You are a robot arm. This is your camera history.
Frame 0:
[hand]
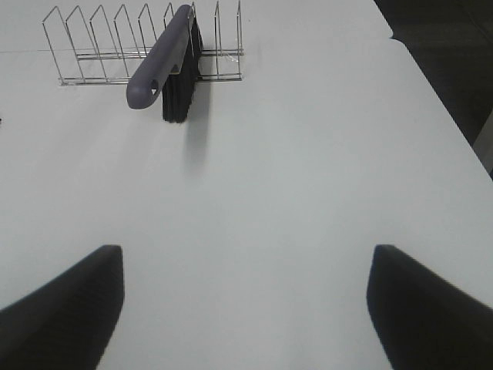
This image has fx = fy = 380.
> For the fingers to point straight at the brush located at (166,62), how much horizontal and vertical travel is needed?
left by 3.4 inches, then up by 1.2 inches
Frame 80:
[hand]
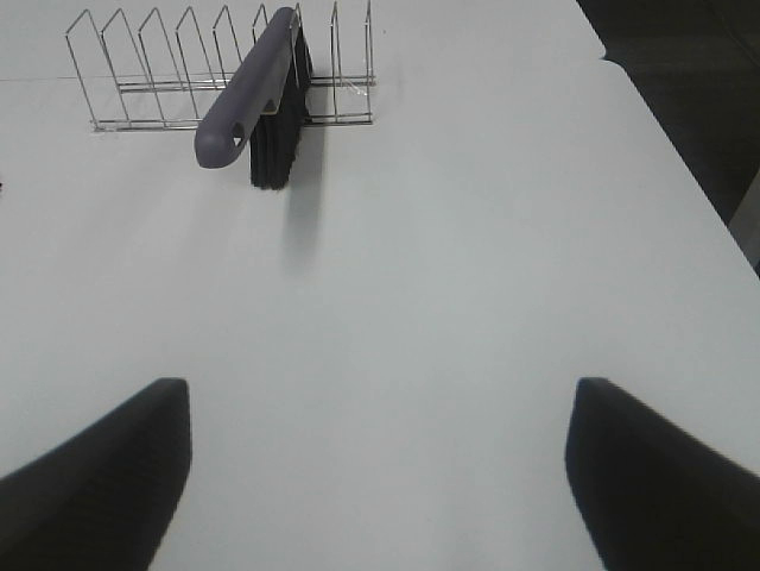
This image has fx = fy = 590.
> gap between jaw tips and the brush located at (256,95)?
about 14.9 inches
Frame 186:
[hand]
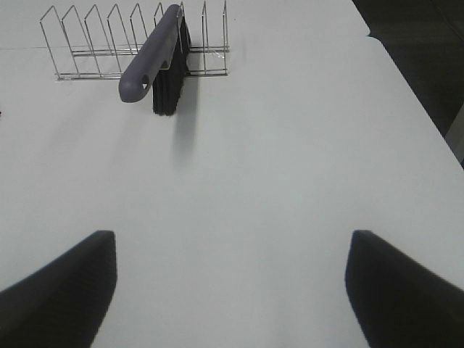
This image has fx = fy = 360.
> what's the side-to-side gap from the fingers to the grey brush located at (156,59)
left by 3.4 inches
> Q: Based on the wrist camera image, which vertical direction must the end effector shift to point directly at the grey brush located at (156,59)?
up
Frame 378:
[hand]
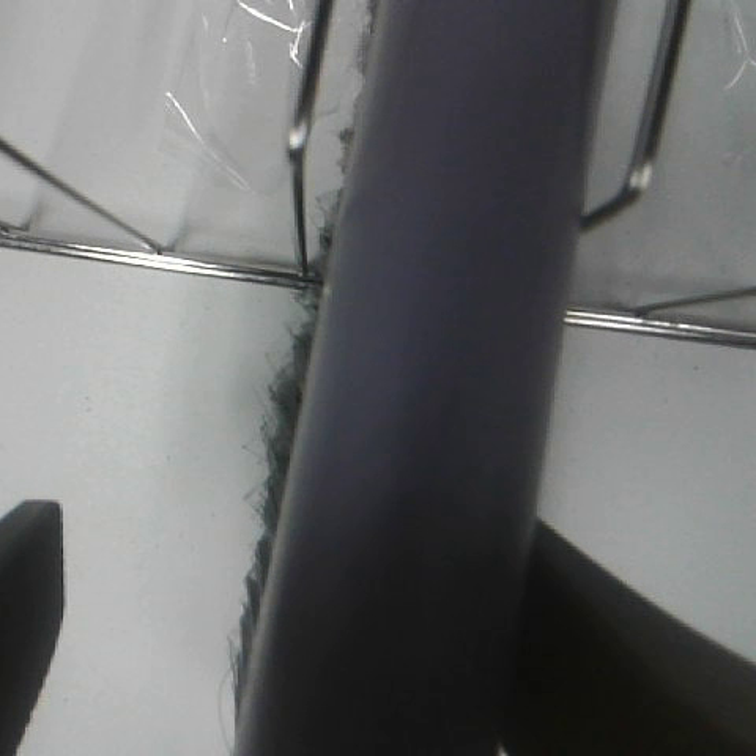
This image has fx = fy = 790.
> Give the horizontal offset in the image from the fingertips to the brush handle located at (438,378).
right by 0.8 inches
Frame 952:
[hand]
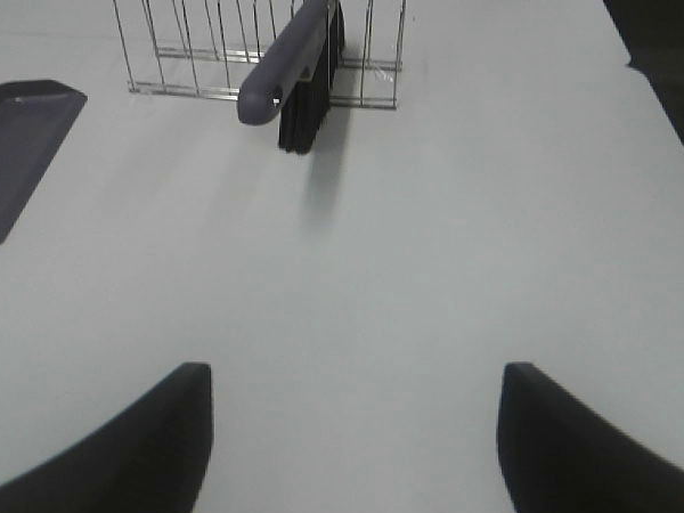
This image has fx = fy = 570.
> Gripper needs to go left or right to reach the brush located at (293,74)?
left
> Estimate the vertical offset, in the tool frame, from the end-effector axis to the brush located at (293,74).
up by 1.7 inches
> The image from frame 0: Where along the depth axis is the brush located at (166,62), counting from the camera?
about 17.9 inches
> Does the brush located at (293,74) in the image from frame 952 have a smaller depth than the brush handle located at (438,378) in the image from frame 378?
no
